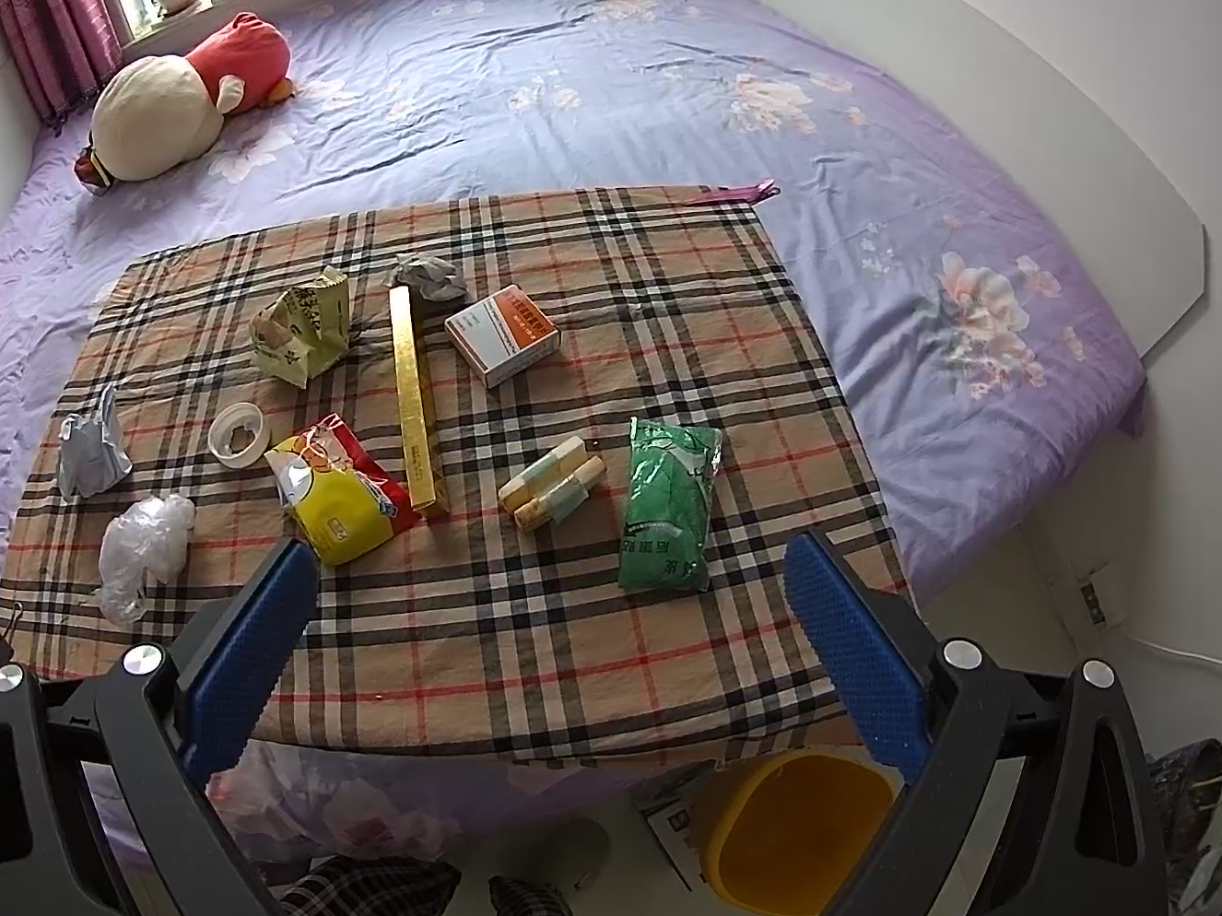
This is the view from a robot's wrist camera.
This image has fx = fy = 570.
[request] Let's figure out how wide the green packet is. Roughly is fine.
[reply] 4 centimetres
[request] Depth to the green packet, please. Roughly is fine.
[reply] 28 centimetres
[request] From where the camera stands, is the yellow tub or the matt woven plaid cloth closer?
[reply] the matt woven plaid cloth
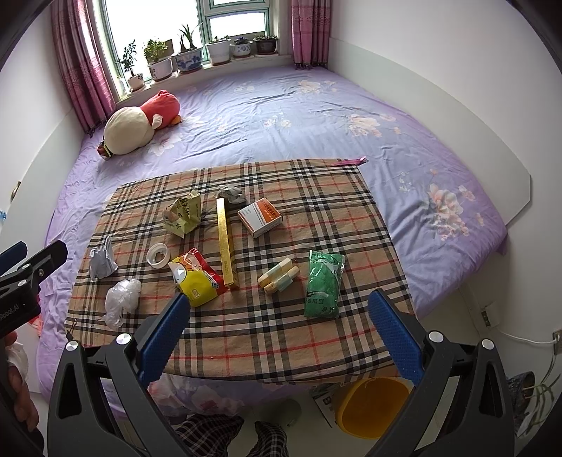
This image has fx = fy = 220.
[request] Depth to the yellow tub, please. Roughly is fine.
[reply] 57 centimetres
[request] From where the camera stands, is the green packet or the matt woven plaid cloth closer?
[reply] the matt woven plaid cloth
